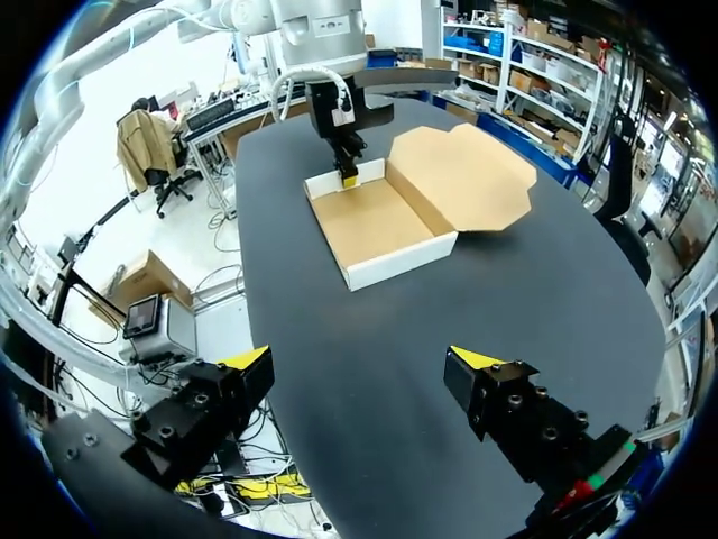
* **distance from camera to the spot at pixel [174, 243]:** 1.461 m
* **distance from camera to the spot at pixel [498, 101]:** 1.928 m
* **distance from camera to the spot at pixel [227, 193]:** 1.672 m
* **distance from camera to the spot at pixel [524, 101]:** 1.892 m
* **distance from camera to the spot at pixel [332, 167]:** 0.434 m
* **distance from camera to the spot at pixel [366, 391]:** 0.207 m
